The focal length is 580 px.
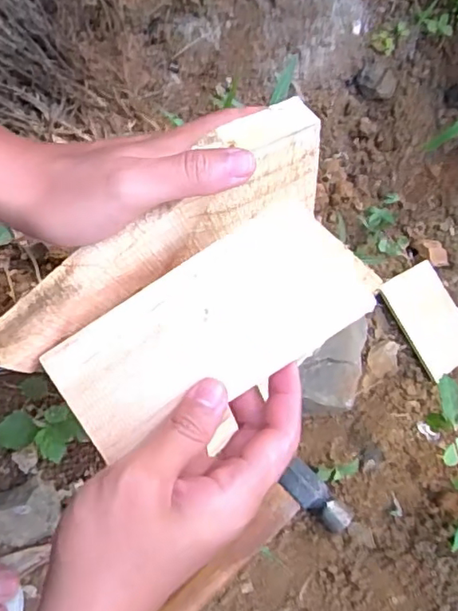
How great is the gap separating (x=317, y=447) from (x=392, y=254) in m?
0.205

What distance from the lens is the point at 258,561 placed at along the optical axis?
492 mm

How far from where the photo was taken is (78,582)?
0.241 meters

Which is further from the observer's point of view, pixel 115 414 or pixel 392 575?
pixel 392 575

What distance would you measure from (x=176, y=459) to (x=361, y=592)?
29.9 centimetres

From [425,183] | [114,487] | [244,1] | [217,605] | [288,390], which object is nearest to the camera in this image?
[114,487]

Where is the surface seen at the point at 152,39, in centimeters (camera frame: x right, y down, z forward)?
(-7.2, -25.0, 53.4)

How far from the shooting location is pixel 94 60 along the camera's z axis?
51.1 cm

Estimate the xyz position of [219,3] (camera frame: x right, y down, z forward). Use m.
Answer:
(-0.010, -0.291, 0.552)

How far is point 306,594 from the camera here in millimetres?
477

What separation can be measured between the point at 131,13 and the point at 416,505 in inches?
19.72

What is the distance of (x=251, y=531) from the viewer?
0.477 m

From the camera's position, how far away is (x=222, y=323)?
0.966 feet

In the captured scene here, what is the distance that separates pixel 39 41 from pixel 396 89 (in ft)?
1.203

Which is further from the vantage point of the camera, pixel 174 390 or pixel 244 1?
pixel 244 1

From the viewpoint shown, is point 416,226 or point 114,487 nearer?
point 114,487

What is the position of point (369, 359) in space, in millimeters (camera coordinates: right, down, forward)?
(132, 51, 559)

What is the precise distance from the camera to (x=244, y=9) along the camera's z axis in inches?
22.16

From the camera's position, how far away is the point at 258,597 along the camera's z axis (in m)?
0.479

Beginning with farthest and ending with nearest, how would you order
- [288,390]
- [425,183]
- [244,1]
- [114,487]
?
1. [425,183]
2. [244,1]
3. [288,390]
4. [114,487]

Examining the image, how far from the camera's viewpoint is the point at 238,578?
0.483 metres

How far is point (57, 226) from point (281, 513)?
32.3 centimetres

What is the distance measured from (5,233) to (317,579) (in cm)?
38.7
